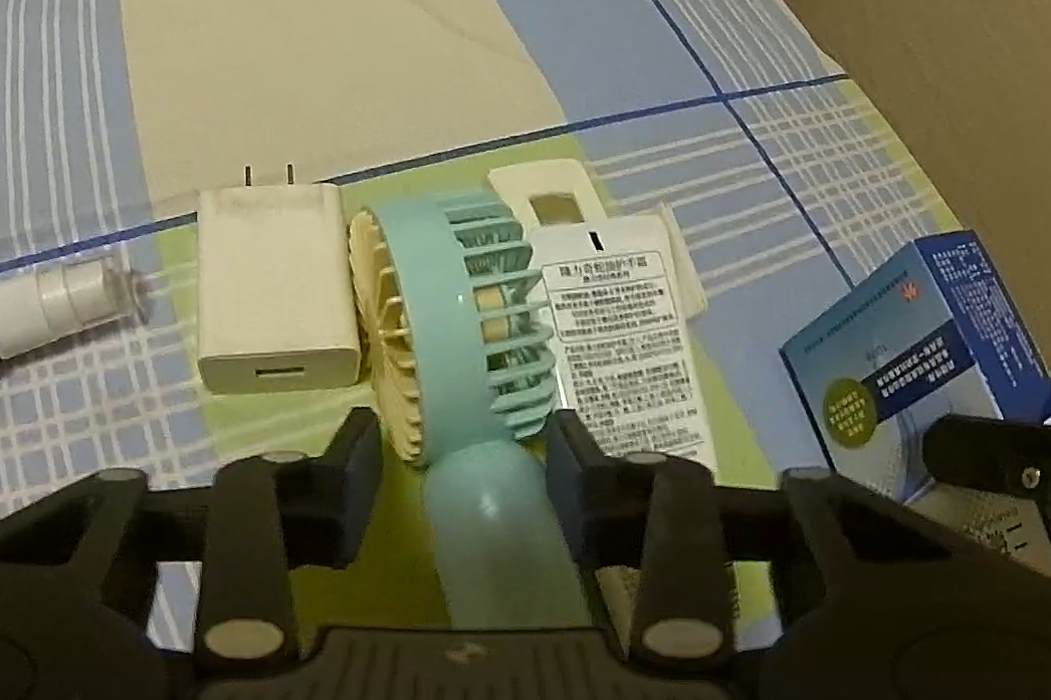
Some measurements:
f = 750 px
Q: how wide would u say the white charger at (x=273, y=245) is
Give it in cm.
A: ~3.9 centimetres
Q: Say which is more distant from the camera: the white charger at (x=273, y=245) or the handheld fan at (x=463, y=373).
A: the white charger
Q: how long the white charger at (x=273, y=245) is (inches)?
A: ~2.2 inches
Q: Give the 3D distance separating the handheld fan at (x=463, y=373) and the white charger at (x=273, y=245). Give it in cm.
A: ~7.0 centimetres
